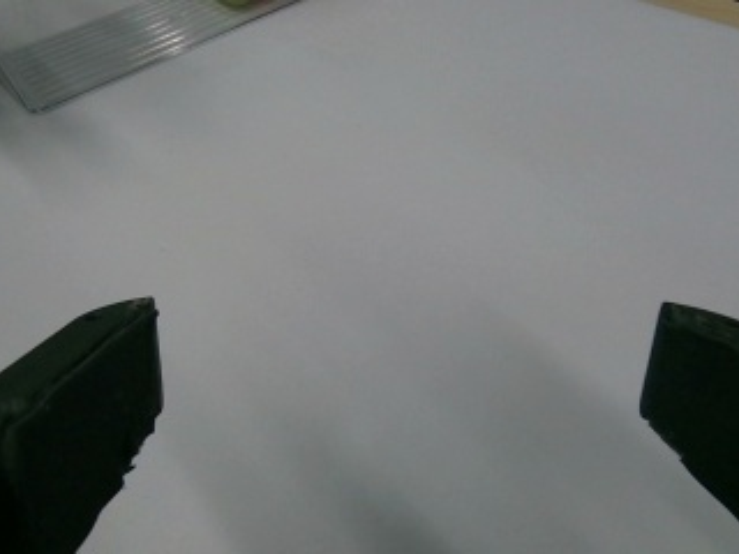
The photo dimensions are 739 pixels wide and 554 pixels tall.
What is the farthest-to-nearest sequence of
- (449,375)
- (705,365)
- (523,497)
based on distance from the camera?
(449,375) → (523,497) → (705,365)

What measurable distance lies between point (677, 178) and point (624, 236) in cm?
5.2

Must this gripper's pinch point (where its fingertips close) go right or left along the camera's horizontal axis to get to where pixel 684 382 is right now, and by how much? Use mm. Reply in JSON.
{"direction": "right", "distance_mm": 46}

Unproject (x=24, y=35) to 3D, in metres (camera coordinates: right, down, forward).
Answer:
(-0.244, -0.171, 0.343)

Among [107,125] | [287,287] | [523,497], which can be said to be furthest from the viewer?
[107,125]

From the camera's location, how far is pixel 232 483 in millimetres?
160

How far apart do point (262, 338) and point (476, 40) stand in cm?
25.6

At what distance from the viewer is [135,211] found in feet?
0.79

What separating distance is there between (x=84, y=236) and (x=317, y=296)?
120 mm

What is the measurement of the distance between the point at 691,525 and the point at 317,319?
137mm

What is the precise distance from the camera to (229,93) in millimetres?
305

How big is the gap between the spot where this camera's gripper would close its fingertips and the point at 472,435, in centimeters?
7.8

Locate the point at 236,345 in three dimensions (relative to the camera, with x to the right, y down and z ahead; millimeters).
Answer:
(-52, 26, 193)

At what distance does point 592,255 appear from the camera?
0.708 ft

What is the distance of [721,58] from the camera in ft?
1.01

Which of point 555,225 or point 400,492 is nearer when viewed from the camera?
point 400,492

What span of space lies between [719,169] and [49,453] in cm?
28.9

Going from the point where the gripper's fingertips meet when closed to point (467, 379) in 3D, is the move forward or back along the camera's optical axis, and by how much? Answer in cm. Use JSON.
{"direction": "forward", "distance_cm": 6.9}

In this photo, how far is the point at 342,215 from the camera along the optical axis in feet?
0.77

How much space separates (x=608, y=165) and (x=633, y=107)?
0.186 ft

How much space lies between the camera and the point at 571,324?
194 mm

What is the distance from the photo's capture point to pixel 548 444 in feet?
0.55

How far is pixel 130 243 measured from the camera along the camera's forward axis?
228 mm

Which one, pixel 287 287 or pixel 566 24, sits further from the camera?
pixel 566 24

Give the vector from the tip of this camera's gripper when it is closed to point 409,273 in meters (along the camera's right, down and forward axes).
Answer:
(0.012, -0.008, 0.100)

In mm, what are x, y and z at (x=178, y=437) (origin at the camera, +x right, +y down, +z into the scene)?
(-66, 56, 171)
